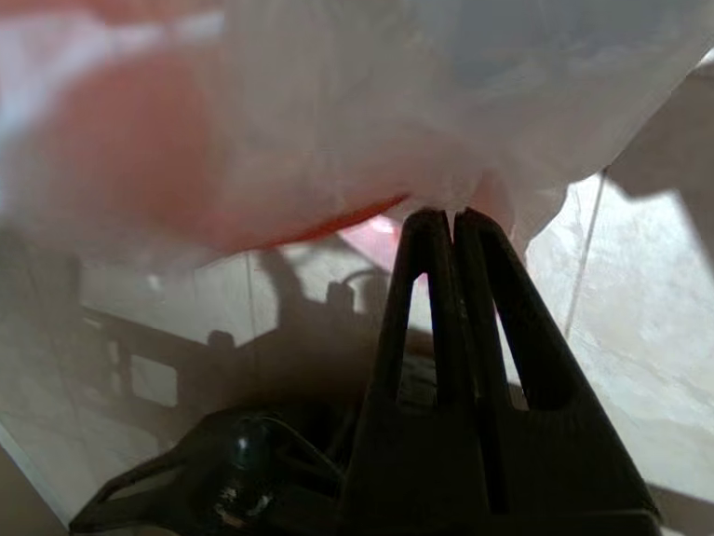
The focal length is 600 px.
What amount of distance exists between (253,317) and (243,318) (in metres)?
0.01

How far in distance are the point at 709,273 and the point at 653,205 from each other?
0.07 m

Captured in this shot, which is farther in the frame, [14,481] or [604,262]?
[14,481]

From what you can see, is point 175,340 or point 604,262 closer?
point 604,262

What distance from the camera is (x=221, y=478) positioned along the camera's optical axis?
40.8 centimetres

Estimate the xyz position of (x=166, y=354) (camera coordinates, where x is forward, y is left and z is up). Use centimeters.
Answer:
(72.5, 22.3, -10.1)

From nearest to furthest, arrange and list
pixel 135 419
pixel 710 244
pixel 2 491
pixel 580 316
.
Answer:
pixel 710 244 → pixel 580 316 → pixel 135 419 → pixel 2 491

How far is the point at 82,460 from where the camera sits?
0.93 m

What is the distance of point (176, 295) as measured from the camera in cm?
67.3

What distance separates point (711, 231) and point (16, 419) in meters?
0.97

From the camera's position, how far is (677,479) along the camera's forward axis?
1.695 feet

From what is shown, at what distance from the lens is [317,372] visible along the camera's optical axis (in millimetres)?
634

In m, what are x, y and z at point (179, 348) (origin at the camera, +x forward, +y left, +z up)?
(0.709, 0.203, -0.091)

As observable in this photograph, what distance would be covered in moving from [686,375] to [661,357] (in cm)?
2.5

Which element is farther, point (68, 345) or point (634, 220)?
point (68, 345)

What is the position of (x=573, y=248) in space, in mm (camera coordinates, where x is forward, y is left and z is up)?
(448, -166, 15)

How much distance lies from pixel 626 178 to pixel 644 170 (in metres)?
0.01

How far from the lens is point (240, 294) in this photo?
2.054 ft

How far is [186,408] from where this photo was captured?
2.501 feet

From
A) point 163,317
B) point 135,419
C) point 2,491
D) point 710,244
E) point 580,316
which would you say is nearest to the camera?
point 710,244

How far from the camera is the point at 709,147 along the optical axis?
0.37m

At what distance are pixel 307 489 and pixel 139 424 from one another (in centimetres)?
49.0

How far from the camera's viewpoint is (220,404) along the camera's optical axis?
73.0 cm
